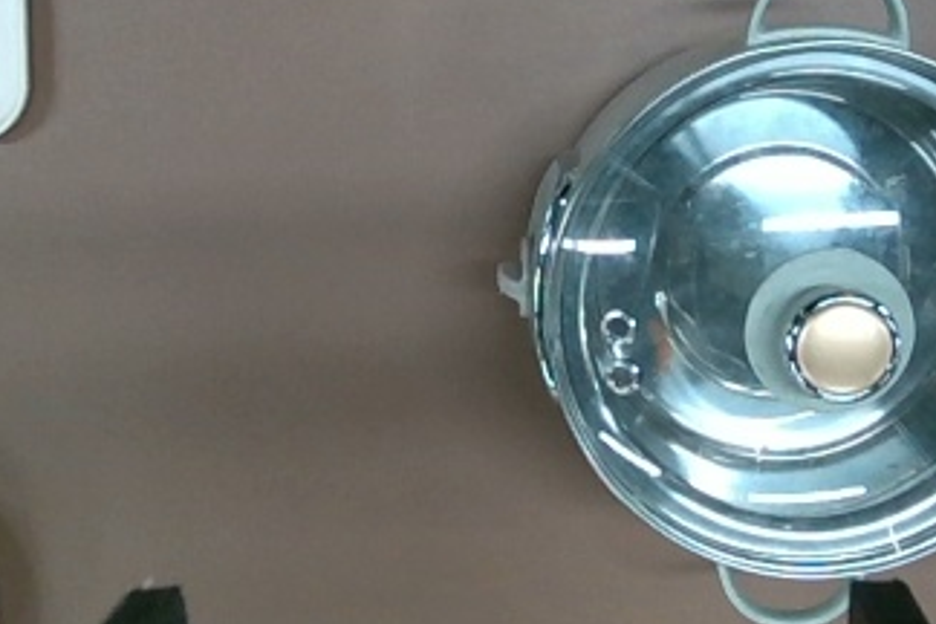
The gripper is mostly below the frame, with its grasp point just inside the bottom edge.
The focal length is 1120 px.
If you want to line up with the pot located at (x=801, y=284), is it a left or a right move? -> My answer: right.
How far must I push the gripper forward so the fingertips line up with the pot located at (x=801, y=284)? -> 296 millimetres in the pointing direction.
